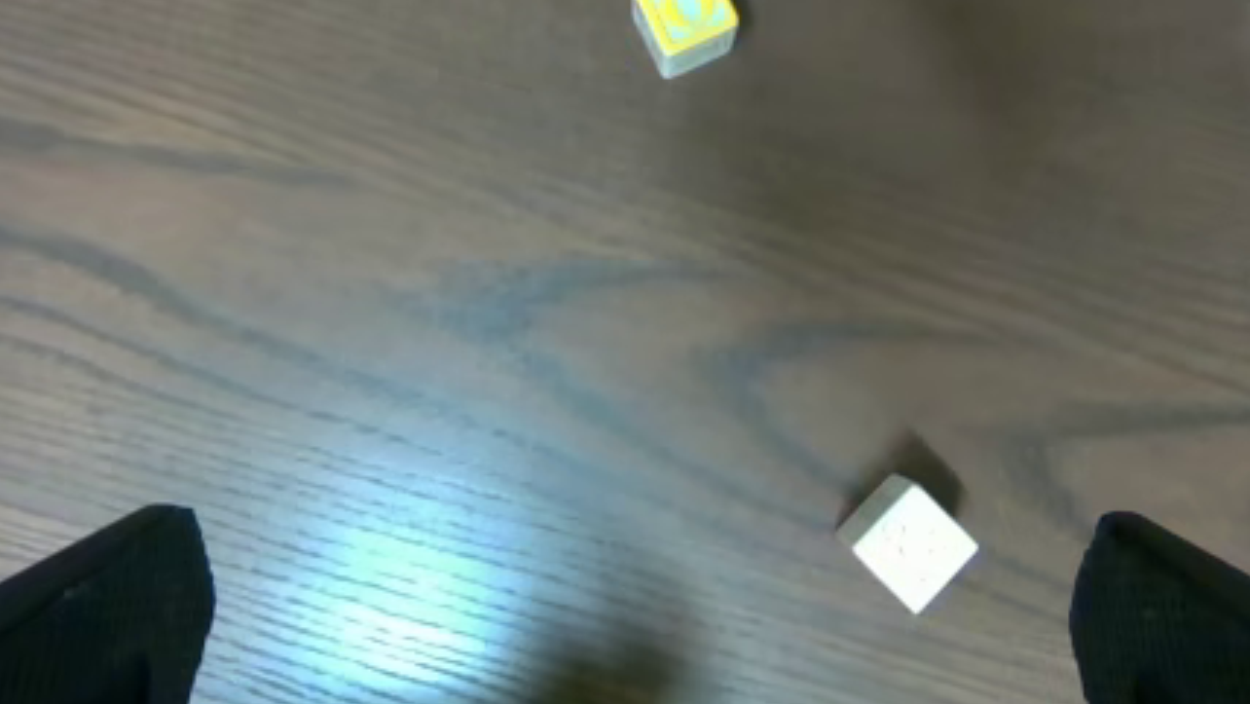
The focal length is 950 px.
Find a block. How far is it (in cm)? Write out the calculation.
Pixel: (900, 533)
Opposite edges: (874, 574), (938, 509)
Apparent size = √((938 - 874)² + (574 - 509)²) = 91 px
Actual size ≈ 3.0 cm
Depth = focal length × actual size / apparent size = 950 × 3.0 / 91 = 31.3 cm
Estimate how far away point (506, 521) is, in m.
0.340
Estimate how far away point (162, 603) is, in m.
0.088
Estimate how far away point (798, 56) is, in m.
0.365
